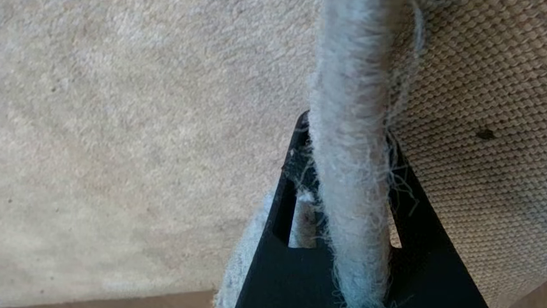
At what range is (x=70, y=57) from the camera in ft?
0.914

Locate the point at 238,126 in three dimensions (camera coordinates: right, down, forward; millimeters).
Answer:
(-22, -19, 287)

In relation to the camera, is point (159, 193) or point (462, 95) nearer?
point (462, 95)

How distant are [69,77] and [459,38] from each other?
25.0 cm

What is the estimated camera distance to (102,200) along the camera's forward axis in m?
0.410

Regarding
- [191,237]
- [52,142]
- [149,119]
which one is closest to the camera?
[149,119]

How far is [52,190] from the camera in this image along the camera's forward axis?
0.417m

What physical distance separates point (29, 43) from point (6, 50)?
0.075 ft

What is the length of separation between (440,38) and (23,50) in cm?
26.0

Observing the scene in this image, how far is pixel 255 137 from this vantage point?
29.2 cm

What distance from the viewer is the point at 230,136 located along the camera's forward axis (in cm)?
29.7

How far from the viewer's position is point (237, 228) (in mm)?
388

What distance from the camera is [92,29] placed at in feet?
0.843

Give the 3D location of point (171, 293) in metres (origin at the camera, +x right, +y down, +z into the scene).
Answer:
(-0.134, 0.186, 0.575)

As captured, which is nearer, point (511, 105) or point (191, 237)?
point (511, 105)

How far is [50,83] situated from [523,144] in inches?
11.73

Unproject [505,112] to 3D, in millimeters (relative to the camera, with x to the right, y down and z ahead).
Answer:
(102, -18, 175)

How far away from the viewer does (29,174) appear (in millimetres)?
404

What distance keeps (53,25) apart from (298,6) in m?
0.154

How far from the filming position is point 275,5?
21.4 centimetres

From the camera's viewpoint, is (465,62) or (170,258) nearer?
(465,62)

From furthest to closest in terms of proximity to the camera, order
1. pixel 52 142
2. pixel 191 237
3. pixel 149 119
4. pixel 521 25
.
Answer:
pixel 191 237
pixel 52 142
pixel 149 119
pixel 521 25
